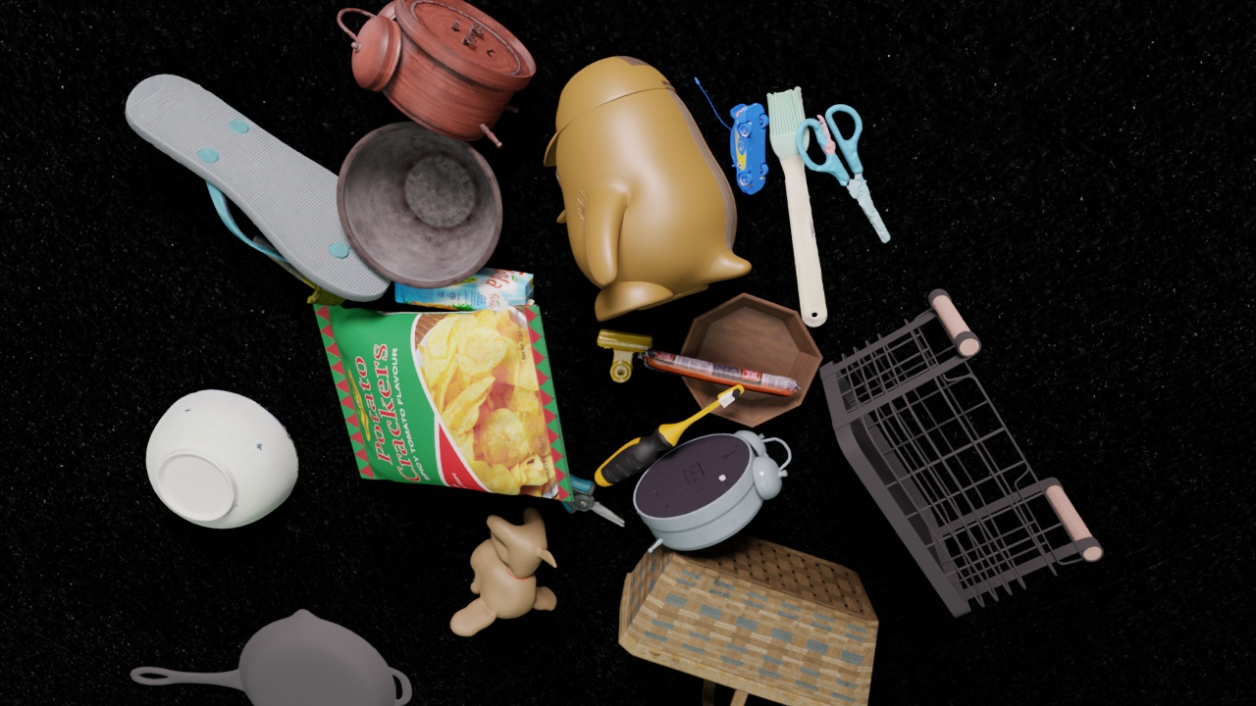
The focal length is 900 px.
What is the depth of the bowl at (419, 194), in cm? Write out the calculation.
Opposite edges: (413, 122), (413, 287)
Physical size parallel to the image plane ≈ 14.6 cm
Size in the image = 287 - 122 = 165 px
Distance from the camera = focal length × physical size / size in the image = 900 × 14.6 / 165 = 79.6 cm
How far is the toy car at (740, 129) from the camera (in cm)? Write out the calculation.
Opposite edges: (699, 79), (747, 194)
Physical size parallel to the image plane ≈ 10.7 cm
Size in the image = √((747 - 699)² + (194 - 79)²) = 125 px
Distance from the camera = focal length × physical size / size in the image = 900 × 10.7 / 125 = 77.0 cm
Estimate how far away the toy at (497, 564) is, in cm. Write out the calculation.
Opposite edges: (489, 515), (488, 626)
Physical size parallel to the image plane ≈ 11.5 cm
Size in the image = √((489 - 488)² + (626 - 515)²) = 111 px
Distance from the camera = focal length × physical size / size in the image = 900 × 11.5 / 111 = 93.2 cm
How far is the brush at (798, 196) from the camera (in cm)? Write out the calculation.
Opposite edges: (783, 91), (810, 327)
Physical size parallel to the image plane ≈ 21.0 cm
Size in the image = √((810 - 783)² + (327 - 91)²) = 238 px
Distance from the camera = focal length × physical size / size in the image = 900 × 21.0 / 238 = 79.4 cm
